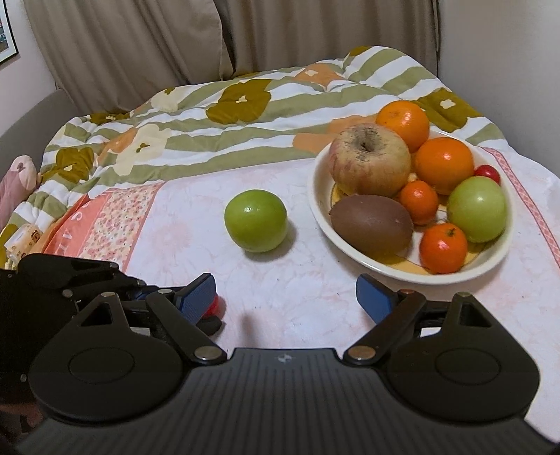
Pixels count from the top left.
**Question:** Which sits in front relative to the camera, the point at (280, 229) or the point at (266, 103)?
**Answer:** point at (280, 229)

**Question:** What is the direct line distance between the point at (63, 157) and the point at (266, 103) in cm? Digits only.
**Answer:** 94.1

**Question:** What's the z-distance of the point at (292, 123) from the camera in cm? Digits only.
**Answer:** 71.7

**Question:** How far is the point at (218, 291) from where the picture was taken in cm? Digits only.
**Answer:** 20.8

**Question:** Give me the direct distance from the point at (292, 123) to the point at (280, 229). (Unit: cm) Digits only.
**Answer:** 57.8

